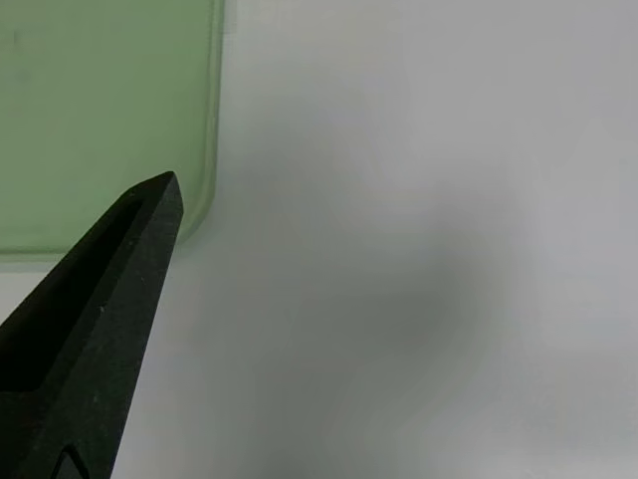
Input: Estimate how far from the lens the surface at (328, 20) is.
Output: Depth: 12 inches.
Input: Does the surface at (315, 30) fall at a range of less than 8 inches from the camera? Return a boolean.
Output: false
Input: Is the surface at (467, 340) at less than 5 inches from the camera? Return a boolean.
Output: false
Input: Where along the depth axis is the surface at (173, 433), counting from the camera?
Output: Approximately 11 inches.
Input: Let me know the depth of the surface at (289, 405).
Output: It's 11 inches away.
